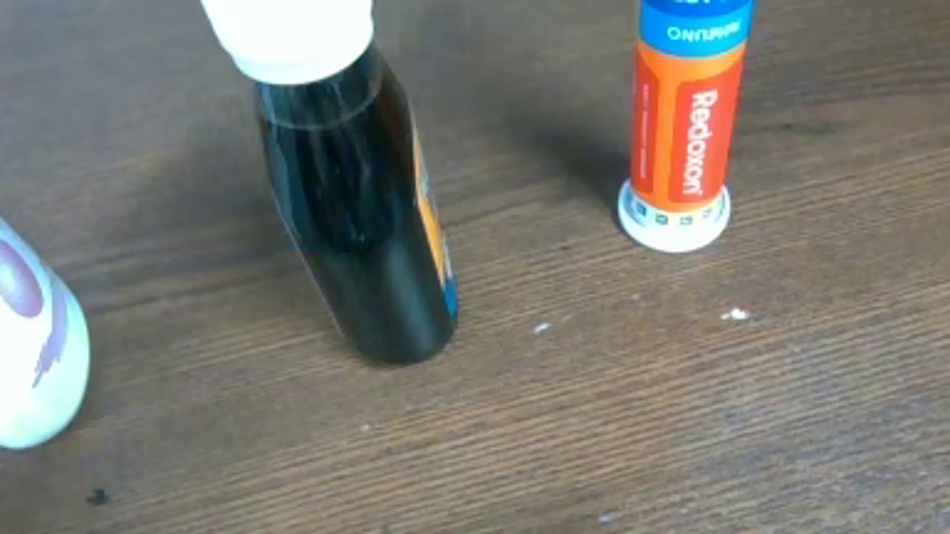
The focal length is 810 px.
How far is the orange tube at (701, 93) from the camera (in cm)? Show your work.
Actual size: about 2.7 cm
Edge pixels: (635, 88), (741, 96)
Apparent size = sqrt((741 - 635)^2 + (96 - 88)^2) = 106 px
Depth = focal length * actual size / apparent size = 810 * 2.7 / 106 = 20.6 cm
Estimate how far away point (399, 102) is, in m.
0.172
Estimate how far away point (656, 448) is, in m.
0.213
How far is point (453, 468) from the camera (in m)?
0.213
